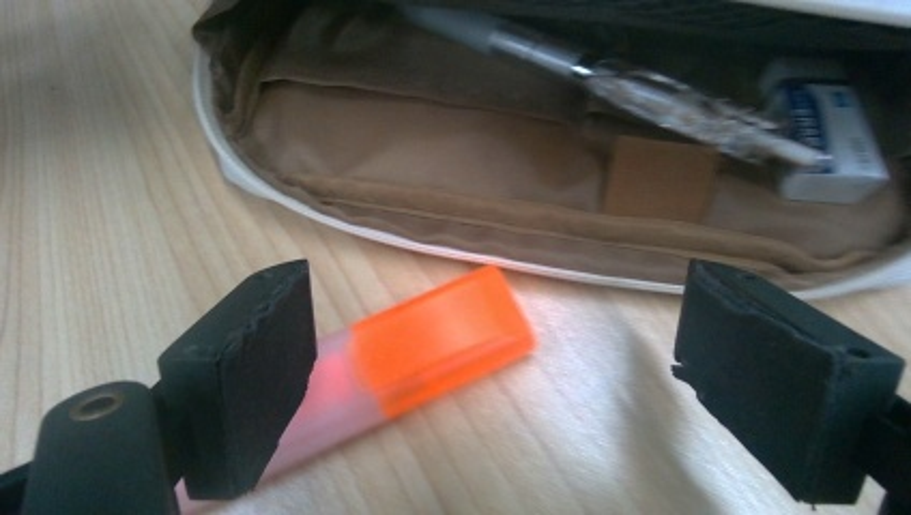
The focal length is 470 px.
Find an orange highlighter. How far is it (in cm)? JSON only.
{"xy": [415, 350], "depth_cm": 10.8}
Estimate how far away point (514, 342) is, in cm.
11.2
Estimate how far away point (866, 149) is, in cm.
11.4
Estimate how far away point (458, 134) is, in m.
0.14
